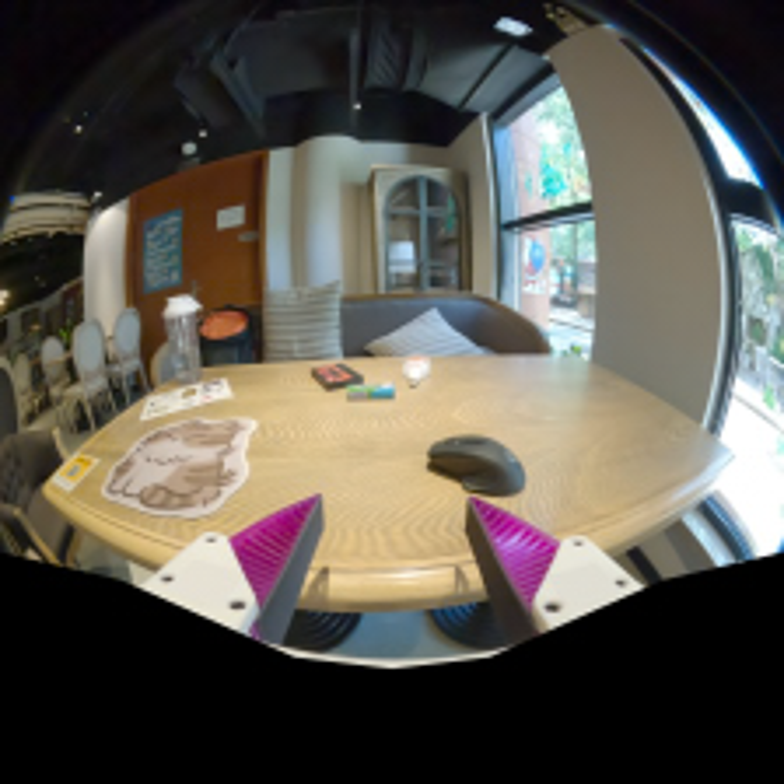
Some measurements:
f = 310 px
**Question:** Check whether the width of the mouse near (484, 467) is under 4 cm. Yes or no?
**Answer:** No.

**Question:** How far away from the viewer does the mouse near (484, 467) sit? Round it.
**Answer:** 30 cm.

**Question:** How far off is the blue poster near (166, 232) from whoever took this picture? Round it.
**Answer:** 225 cm.

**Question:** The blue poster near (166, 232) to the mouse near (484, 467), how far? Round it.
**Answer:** 367 cm.

